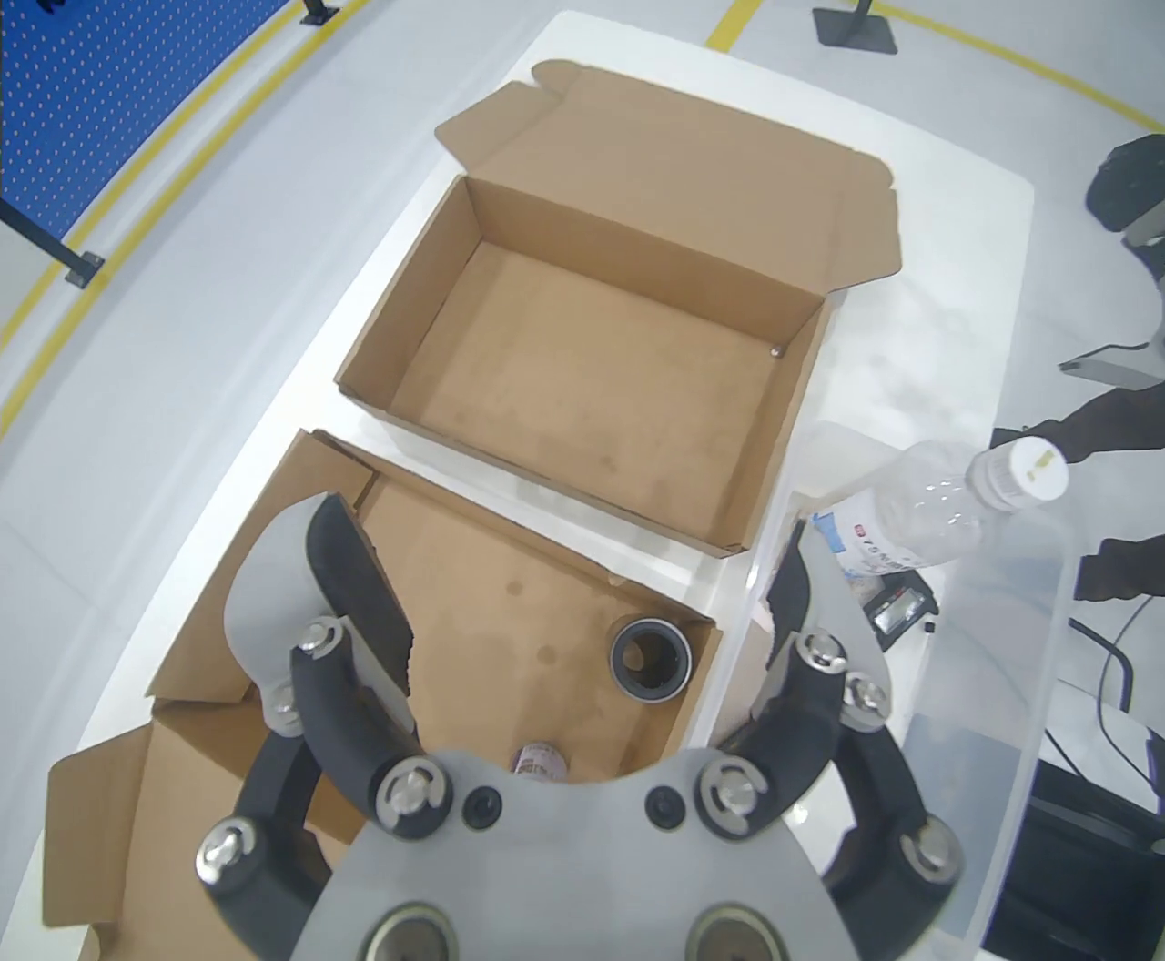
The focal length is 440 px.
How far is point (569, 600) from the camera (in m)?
0.343
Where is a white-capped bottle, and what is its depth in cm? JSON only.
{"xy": [928, 509], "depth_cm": 21.4}
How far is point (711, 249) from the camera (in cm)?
33.5
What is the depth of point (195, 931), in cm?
27.2
